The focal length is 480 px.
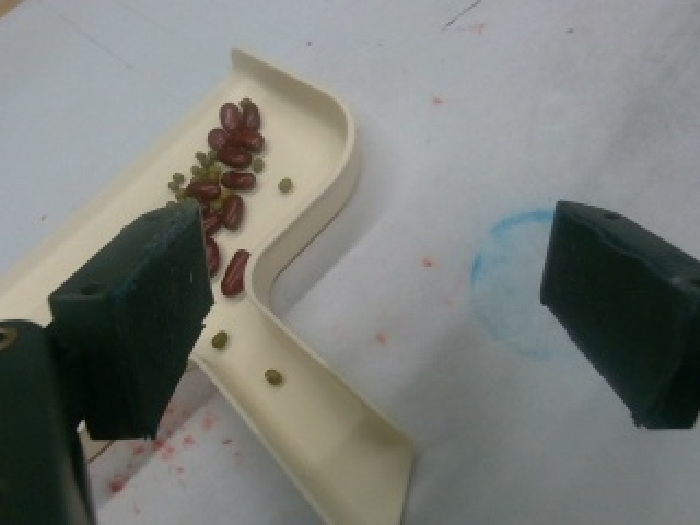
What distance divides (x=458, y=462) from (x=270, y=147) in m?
0.140

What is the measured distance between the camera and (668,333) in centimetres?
7.4

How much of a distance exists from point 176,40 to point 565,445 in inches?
10.33

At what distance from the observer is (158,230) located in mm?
90

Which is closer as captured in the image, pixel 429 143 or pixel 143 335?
pixel 143 335

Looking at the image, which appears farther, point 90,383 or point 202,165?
point 202,165

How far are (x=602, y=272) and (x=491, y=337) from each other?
0.176 ft

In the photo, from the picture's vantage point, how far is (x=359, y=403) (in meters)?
0.138

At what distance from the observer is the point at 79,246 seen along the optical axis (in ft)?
0.653

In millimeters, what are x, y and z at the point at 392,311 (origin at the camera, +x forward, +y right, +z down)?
(150, 13, 16)

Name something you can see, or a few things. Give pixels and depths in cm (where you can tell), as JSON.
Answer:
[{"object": "faint blue ring", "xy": [517, 276]}, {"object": "beans", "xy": [230, 180], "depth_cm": 18.9}]

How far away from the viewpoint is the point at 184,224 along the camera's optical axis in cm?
9.6

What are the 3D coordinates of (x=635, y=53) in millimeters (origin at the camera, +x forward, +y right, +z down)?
(174, 106, -77)

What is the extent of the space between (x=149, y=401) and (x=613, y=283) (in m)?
0.084

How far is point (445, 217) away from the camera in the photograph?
0.162 meters

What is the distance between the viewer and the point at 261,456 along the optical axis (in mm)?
139

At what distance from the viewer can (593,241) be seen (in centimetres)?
9.1

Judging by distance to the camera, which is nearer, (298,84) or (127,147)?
(298,84)
